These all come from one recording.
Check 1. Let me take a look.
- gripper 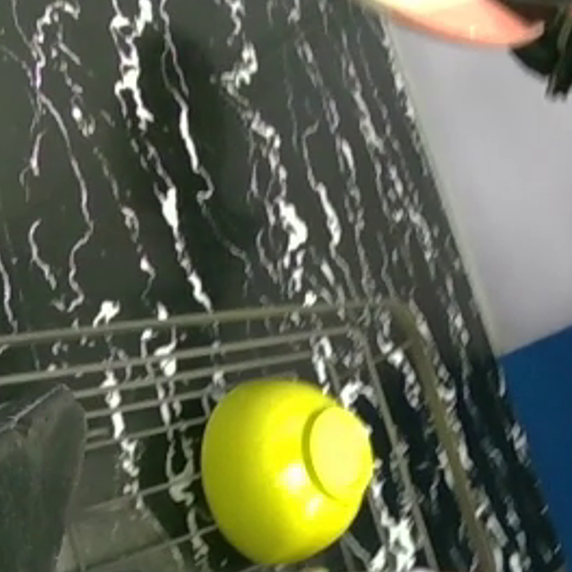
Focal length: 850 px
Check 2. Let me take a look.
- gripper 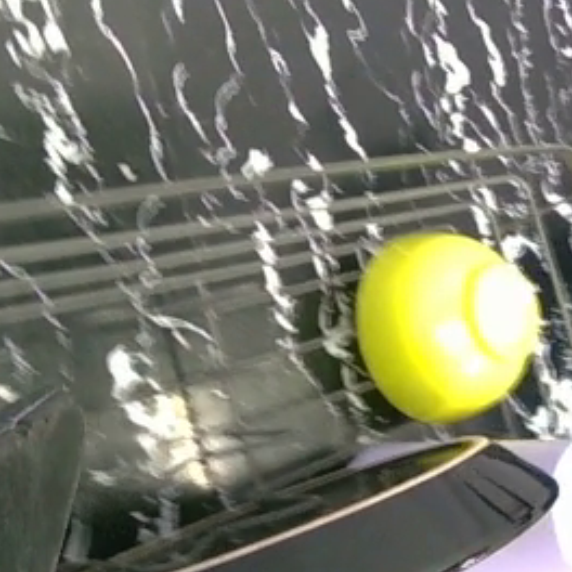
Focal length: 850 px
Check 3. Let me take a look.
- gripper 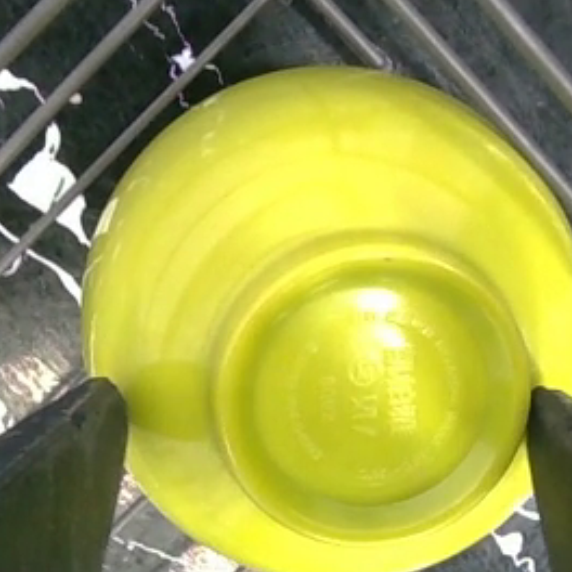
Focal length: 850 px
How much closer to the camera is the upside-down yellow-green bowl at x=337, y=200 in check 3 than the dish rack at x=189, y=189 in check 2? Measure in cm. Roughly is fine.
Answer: 31 centimetres
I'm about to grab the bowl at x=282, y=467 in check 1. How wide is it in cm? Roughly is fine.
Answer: 10 centimetres
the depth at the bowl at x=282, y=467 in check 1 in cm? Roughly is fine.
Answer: 46 centimetres
